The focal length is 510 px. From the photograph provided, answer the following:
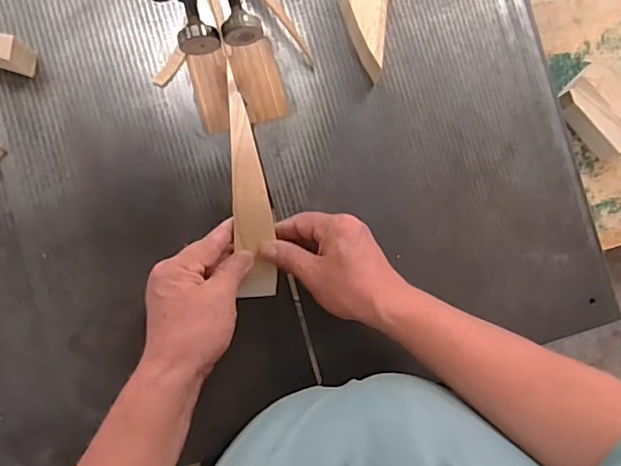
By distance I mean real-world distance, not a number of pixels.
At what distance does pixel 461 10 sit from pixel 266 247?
0.338m

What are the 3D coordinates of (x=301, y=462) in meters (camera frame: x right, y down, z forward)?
(-0.005, 0.142, 0.322)

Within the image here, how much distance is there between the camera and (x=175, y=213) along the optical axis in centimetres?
51.5

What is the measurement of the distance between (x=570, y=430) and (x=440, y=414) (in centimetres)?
8.8

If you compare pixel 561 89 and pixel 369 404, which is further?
pixel 561 89

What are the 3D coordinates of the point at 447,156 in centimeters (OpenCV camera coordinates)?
(14.7, -8.2, 53.6)

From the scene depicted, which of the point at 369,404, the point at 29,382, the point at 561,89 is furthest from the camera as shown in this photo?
the point at 561,89

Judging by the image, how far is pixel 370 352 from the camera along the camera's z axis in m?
0.515

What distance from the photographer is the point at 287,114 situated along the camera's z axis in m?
0.530

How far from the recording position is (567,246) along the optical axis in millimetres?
537

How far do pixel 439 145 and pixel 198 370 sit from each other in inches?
12.82

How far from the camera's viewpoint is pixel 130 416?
376 millimetres

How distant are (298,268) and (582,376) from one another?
0.236 meters

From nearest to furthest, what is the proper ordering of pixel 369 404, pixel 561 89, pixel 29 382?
1. pixel 369 404
2. pixel 29 382
3. pixel 561 89

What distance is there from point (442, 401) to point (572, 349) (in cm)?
131.5

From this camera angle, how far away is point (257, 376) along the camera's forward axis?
0.496 meters

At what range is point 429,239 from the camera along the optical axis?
0.527m

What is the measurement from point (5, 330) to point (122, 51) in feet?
0.933

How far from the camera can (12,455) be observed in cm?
49.7

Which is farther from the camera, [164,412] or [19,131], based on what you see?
[19,131]

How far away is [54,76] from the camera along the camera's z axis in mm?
525

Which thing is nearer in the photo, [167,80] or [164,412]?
[164,412]

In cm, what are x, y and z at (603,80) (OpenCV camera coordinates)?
(38.3, -20.0, 63.6)
